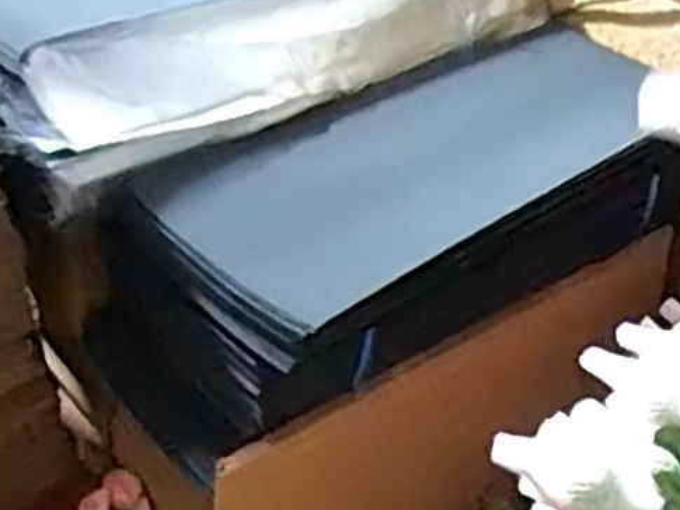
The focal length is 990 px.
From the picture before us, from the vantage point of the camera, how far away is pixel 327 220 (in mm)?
696

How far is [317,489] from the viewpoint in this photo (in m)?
0.768

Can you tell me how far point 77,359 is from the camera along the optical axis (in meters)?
0.944

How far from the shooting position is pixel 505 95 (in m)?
0.875

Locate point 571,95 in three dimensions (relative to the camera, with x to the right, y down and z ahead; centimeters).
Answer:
(21.1, -14.5, 88.6)

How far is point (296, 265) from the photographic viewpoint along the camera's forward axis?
0.662 metres

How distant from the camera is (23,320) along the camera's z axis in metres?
0.829

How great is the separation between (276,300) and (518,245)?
0.778ft

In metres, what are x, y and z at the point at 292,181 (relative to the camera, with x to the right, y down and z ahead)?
(-0.035, -0.056, 0.745)

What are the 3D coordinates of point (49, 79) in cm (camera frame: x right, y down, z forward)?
(-20.5, -12.6, 71.0)

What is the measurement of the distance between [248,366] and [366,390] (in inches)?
4.58

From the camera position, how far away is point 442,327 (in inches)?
31.46

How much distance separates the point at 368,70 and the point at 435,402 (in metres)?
0.319

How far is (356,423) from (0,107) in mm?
351

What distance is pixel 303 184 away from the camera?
2.424 feet

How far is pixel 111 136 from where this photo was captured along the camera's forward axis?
71.3 cm

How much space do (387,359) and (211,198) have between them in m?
0.185

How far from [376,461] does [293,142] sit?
26.4 centimetres
